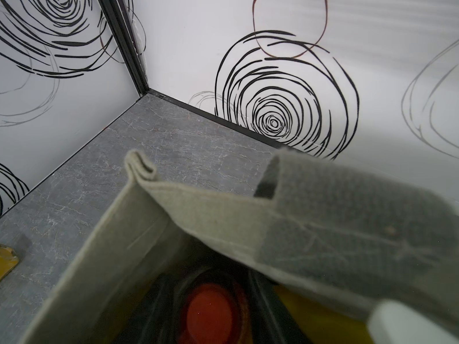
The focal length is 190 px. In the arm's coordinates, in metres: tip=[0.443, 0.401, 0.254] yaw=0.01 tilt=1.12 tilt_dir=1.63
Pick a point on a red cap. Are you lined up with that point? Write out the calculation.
Red cap: pixel (210, 309)
Where the gripper would land if lowered vertically: (225, 312)
Gap right in the picture ≈ 0.000 m
Gap up in the picture ≈ -0.011 m
Picture right, in the arm's axes = (cos(yaw), sin(yaw)) = (cos(0.01), sin(0.01)) = (1.000, 0.010)
Picture up, in the arm's axes = (-sin(yaw), cos(yaw)) = (-0.010, 1.000)
Move = gap right · picture right + gap up · picture up = 0.000 · (1.000, 0.010) + (-0.011) · (-0.010, 1.000) = (0.000, -0.011) m
Goal = tip + move = (0.443, 0.401) + (0.000, -0.011) = (0.443, 0.390) m
Length of the move = √(0.000² + (-0.011)²) = 0.011 m
Lined up (within 0.02 m)? 0.011 < 0.02, so yes
